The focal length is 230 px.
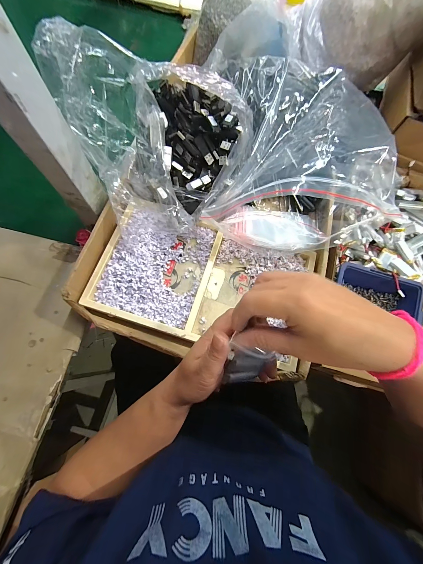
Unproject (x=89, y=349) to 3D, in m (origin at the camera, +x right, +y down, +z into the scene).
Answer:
(-0.543, 0.302, 1.028)

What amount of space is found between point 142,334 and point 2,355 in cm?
21.6

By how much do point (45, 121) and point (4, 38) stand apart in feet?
0.19

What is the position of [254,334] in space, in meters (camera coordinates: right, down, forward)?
(0.036, 0.044, 0.194)

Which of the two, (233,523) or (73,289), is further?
(73,289)

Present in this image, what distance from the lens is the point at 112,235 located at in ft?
1.21

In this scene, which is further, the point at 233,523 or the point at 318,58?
the point at 318,58

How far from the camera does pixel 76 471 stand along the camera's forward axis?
249 millimetres

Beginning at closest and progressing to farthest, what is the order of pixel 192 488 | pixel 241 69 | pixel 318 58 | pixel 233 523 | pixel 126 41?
pixel 233 523 < pixel 192 488 < pixel 241 69 < pixel 318 58 < pixel 126 41

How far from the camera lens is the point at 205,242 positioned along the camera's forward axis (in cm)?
38.6

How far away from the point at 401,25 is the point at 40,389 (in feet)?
2.51

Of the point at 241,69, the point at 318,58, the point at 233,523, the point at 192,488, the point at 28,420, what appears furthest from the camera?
the point at 318,58

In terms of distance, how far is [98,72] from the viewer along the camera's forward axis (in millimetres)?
259

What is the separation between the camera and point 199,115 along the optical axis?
0.36 m

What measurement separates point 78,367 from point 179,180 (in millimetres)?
970

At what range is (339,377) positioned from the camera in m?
0.35

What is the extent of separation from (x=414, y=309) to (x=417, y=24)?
1.411 feet

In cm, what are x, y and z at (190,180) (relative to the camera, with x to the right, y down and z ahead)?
(-3.4, -16.6, 37.8)

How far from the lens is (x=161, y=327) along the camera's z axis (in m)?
0.33

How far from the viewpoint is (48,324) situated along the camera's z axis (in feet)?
1.16

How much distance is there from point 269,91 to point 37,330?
521 mm

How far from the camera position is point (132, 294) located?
35.0cm

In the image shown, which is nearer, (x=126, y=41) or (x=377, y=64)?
(x=377, y=64)
